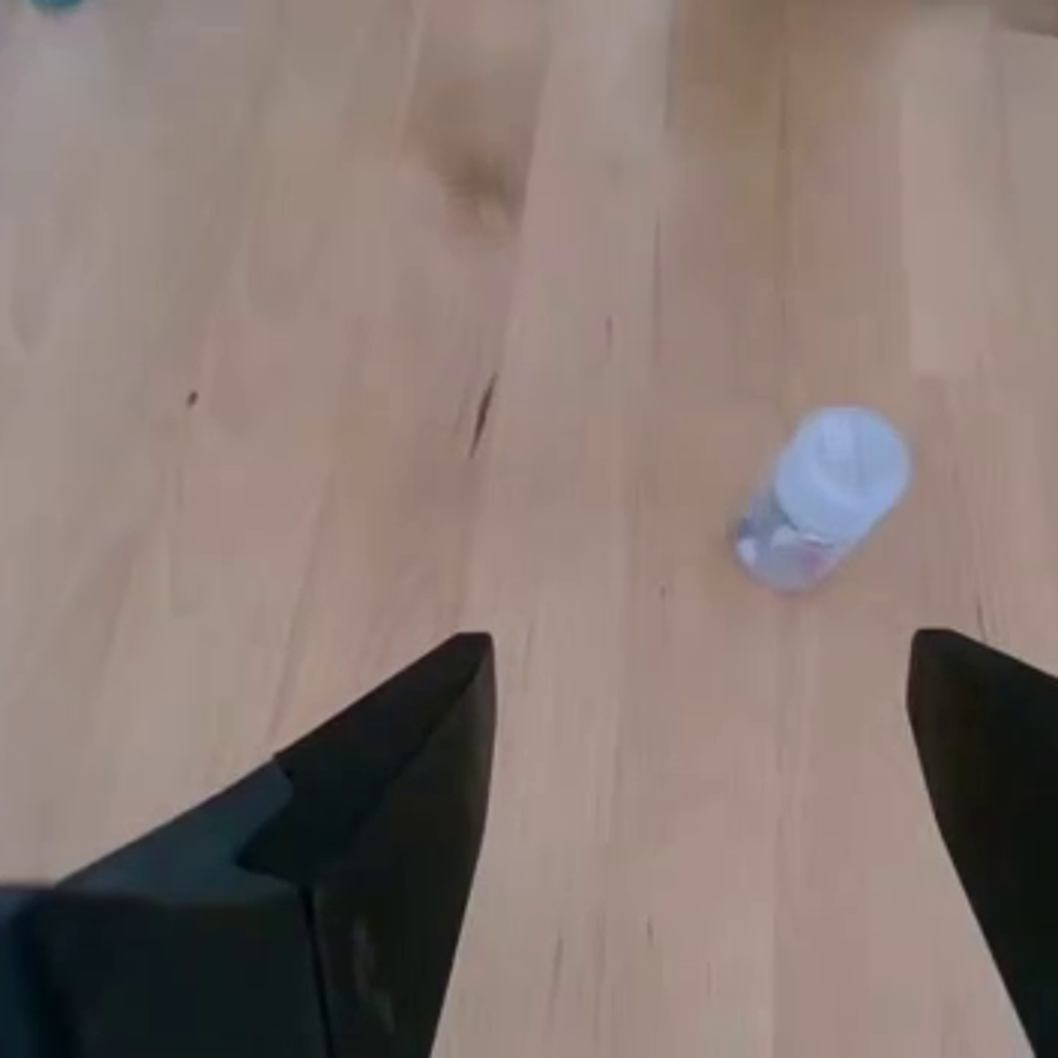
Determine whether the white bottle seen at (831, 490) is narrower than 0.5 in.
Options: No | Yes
No
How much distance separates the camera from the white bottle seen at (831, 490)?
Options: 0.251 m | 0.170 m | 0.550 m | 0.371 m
0.251 m
